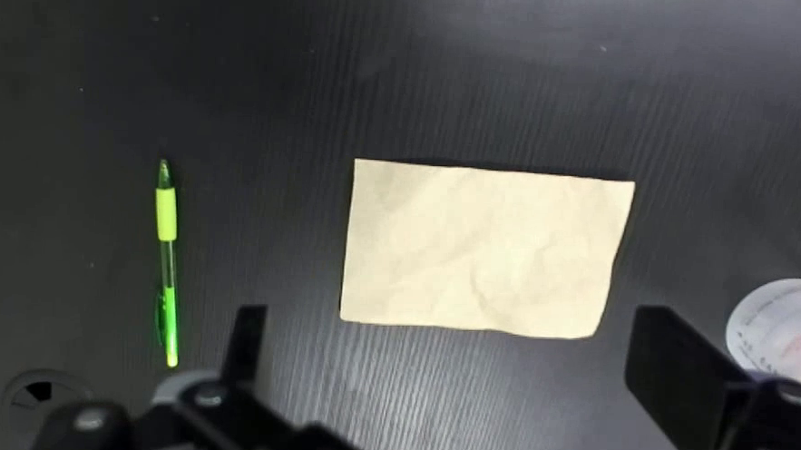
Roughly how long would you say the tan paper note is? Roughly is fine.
The longest measurement of the tan paper note is around 169 millimetres.
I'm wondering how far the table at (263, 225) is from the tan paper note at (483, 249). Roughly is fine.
As the crow flies, the tan paper note to the table is 139 millimetres.
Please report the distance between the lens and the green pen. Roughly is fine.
Looking through the camera, the green pen is about 423 millimetres away.
